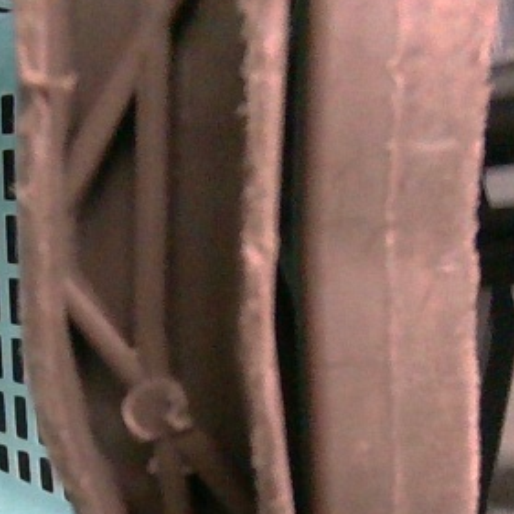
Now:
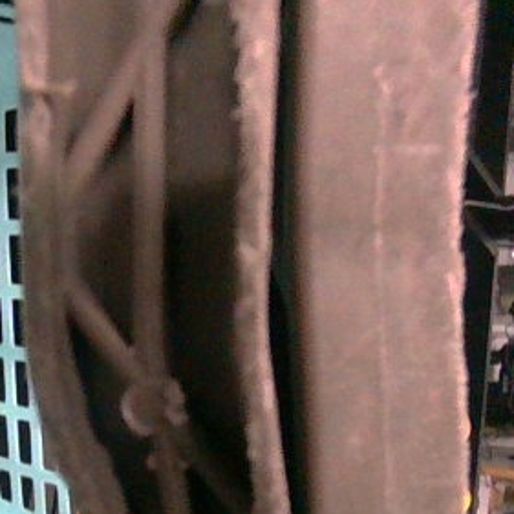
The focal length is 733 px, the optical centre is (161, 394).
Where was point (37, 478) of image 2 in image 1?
out of view
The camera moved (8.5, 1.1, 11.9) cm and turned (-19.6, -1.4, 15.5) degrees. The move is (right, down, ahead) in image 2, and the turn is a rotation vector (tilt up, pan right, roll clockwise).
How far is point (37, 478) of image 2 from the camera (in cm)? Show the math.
In image 1: out of view, so can't triangulate
Estimated depth ≈ 32.5 cm
